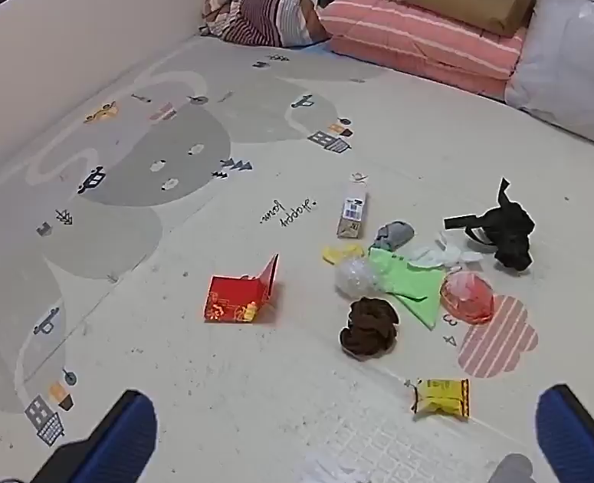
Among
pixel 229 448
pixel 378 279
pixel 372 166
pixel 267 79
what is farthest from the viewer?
pixel 267 79

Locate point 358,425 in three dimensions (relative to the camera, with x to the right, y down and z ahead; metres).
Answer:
(0.081, 0.253, 0.607)

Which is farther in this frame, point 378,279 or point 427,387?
point 378,279

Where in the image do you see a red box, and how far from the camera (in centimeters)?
[244, 294], 77.8 centimeters

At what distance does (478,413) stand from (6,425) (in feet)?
2.59

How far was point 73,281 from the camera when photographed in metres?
0.89

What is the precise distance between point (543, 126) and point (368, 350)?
2.368 feet

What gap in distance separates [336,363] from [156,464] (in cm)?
31.1

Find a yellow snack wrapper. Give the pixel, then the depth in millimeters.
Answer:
(443, 398), 586 millimeters

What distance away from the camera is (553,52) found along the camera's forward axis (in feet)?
2.89

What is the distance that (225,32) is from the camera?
155.1cm

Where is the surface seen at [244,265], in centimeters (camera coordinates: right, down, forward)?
(-9.4, 4.2, 83.4)

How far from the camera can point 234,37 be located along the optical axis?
1534mm

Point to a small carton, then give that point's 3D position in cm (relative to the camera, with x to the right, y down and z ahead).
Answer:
(352, 214), at (9.7, -4.8, 81.3)

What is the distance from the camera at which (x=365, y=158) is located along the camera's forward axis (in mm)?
981

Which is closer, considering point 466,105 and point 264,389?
point 264,389

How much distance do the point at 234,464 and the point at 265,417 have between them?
8.3cm

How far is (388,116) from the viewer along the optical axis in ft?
3.54

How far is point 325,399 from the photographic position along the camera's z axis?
2.112 ft

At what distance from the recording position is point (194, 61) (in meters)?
1.50
